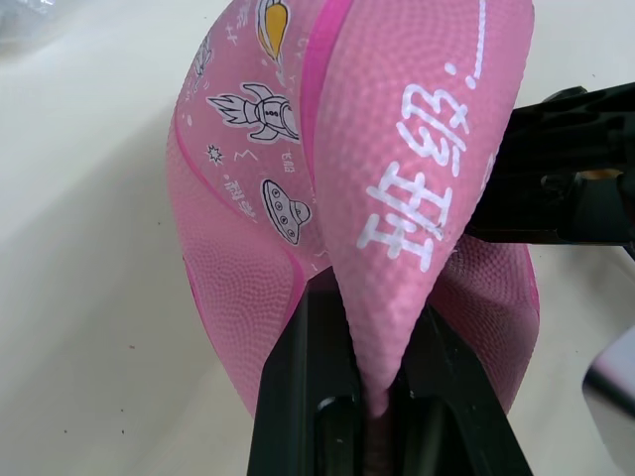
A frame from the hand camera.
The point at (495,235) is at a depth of 117 millimeters.
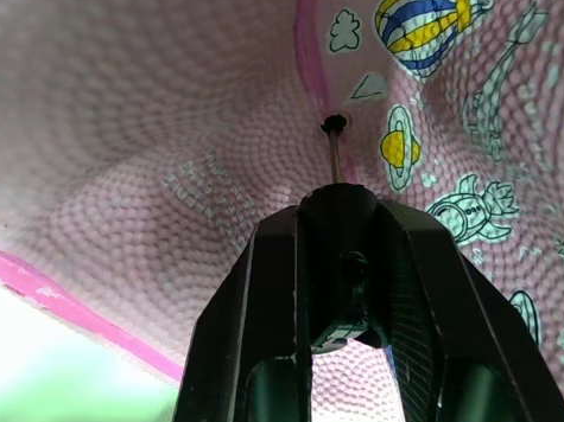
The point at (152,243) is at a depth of 98 millimeters.
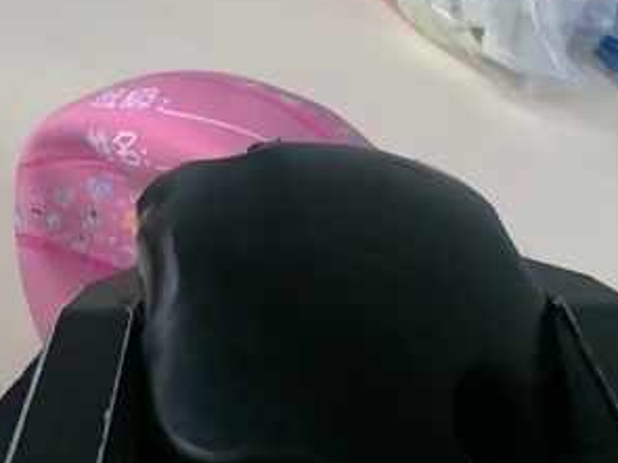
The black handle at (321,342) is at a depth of 67 millimeters.
